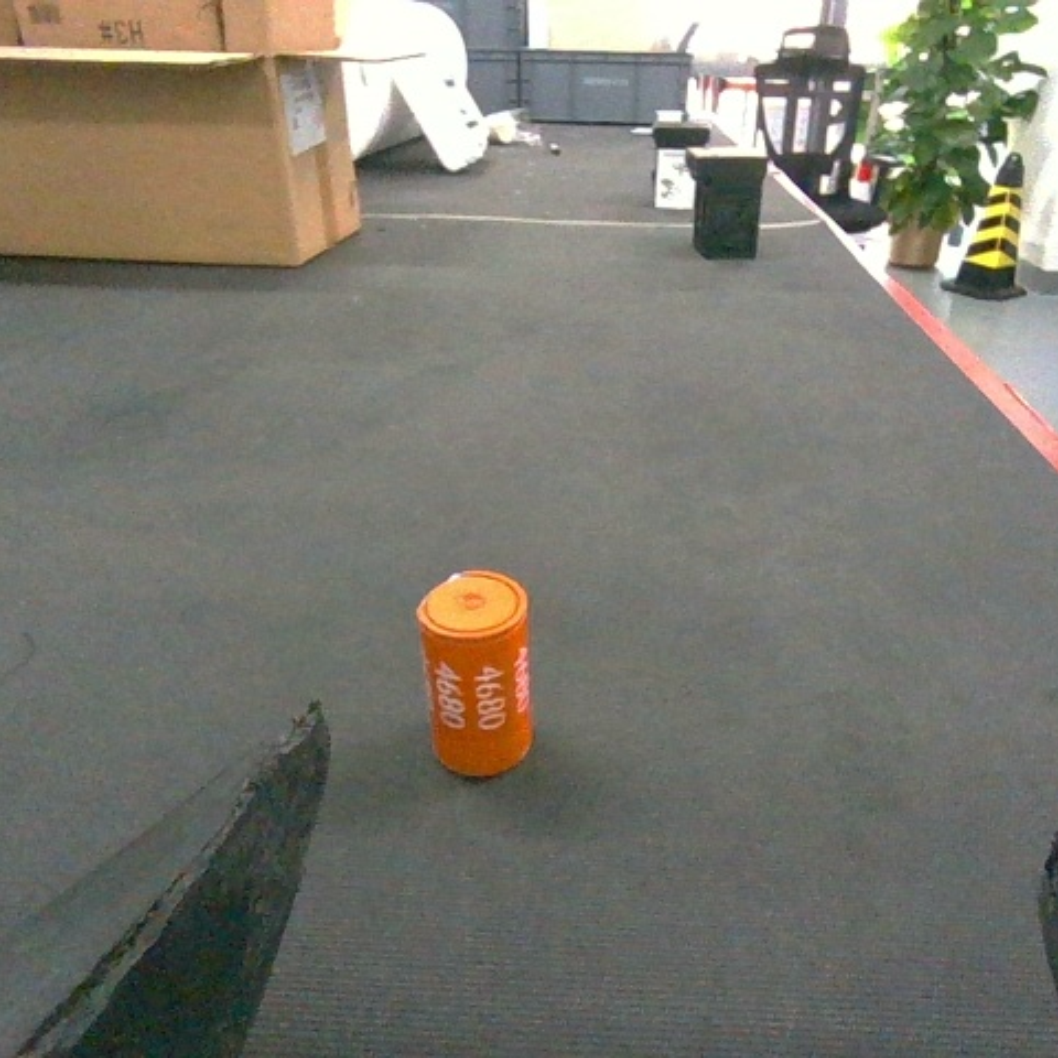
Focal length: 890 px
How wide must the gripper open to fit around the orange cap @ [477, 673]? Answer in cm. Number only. 4.2
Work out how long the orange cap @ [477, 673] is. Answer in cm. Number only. 9.0
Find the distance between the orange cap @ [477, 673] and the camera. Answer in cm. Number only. 35.3
